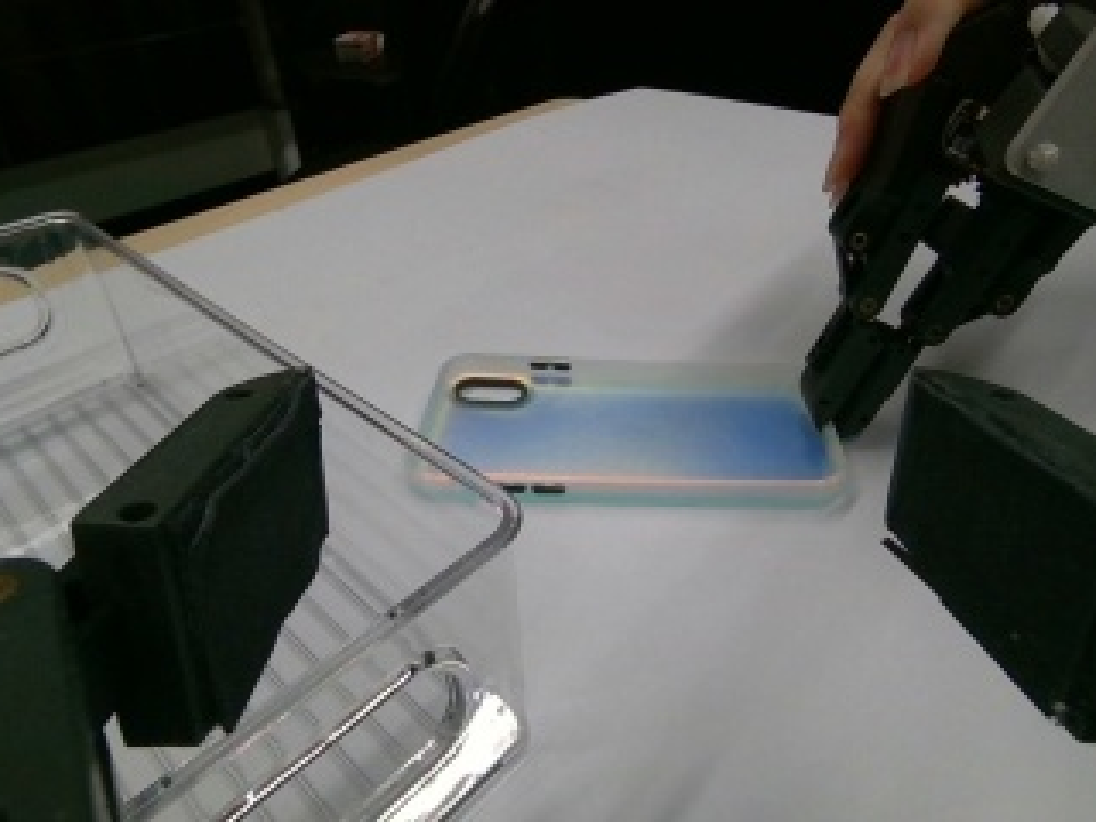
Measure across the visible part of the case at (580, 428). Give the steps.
Real size ≈ 15.4 cm
Opposite edges: (422, 422), (833, 438)
Apparent size = sqrt((833 - 422)^2 + (438 - 422)^2) = 411 px
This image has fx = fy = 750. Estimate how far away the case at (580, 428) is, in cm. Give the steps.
Depth = focal length * real size / apparent size = 750 * 15.4 / 411 = 28.1 cm
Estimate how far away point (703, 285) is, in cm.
37.7
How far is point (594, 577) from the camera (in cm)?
22.5
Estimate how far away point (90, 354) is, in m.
0.309
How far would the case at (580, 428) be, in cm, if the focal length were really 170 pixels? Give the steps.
Depth = focal length * real size / apparent size = 170 * 15.4 / 411 = 6.4 cm
